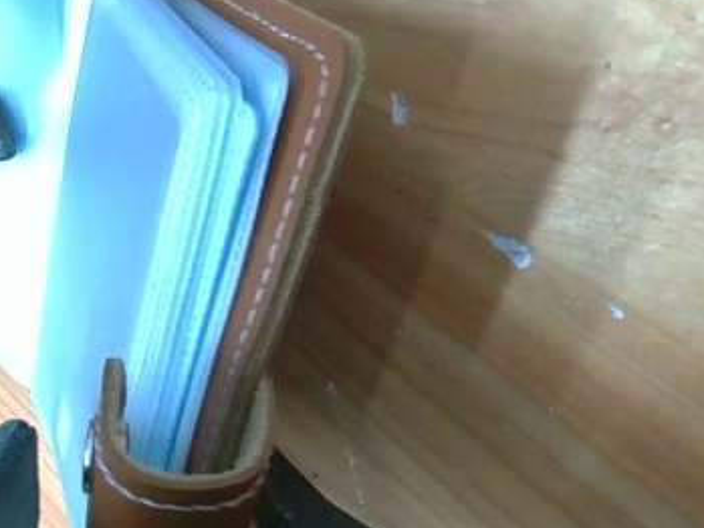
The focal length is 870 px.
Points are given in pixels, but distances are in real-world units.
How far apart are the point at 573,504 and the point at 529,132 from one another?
5.1 centimetres

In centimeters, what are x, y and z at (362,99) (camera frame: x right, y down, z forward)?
(0.1, -2.5, 13.6)

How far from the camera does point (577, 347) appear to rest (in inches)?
4.82

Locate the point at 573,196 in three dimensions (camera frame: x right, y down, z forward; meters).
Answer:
(0.027, -0.008, 0.120)

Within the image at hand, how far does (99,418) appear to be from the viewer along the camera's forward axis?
10.6 cm

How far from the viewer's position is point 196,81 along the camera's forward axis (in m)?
0.10

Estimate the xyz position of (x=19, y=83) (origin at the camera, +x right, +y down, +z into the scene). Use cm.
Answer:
(-6.5, -3.6, 16.3)

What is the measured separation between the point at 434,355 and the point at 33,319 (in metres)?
0.09

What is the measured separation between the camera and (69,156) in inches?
6.36

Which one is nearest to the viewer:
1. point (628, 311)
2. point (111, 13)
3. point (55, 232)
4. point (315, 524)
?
point (315, 524)

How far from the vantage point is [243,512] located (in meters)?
0.11

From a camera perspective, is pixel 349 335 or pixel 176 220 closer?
pixel 176 220

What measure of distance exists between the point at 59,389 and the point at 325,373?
50 mm

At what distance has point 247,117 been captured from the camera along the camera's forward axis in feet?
0.33

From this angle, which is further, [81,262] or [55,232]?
[55,232]

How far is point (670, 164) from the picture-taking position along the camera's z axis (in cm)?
11.3

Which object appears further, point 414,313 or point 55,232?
point 55,232

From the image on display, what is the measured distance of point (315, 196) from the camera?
10.3 centimetres

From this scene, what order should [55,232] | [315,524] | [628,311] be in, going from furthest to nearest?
[55,232] > [628,311] > [315,524]

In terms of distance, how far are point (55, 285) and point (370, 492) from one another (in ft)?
0.23

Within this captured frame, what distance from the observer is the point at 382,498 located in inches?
5.73

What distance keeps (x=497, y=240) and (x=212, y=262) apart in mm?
43

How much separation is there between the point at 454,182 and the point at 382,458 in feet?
0.15
